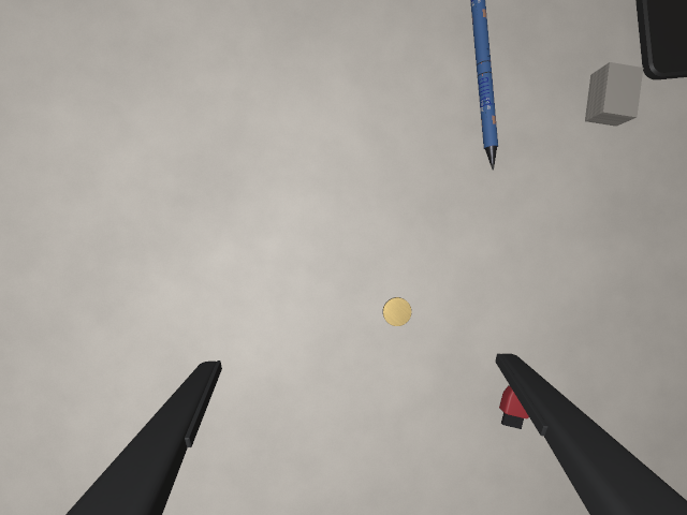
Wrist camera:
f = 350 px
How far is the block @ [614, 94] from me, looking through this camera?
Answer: 9.5 inches
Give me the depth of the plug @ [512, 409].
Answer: 9.7 inches
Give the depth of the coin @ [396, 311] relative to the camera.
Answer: 9.8 inches
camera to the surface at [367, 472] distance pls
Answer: 9.9 inches
